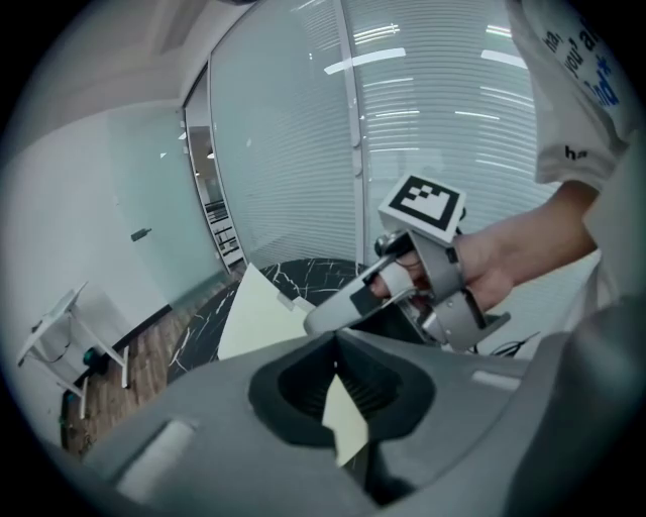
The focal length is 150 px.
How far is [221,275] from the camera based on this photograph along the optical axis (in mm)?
1872

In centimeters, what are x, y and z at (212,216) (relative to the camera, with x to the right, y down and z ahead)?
(-169.9, -58.9, 187.8)

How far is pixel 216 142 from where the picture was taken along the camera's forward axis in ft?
2.618

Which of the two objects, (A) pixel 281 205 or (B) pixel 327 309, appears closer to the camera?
(B) pixel 327 309

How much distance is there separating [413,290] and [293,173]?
2.313ft

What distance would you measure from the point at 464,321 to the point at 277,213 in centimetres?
87.3

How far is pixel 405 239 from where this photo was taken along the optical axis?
0.371ft

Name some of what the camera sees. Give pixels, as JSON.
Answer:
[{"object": "folder", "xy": [257, 313]}]

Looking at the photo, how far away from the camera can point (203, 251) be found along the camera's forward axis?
1.602 meters

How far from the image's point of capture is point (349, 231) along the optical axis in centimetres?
64.1

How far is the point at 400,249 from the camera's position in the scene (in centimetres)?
11.6

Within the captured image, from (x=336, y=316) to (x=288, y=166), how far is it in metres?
0.721

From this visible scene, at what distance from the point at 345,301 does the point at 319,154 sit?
2.000ft

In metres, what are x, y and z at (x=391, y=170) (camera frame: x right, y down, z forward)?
(0.206, -0.287, 0.445)

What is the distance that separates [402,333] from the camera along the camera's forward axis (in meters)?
0.135

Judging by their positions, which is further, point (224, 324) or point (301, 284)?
point (301, 284)

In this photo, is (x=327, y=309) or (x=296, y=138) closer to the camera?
(x=327, y=309)

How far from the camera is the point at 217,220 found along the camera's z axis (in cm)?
191.7
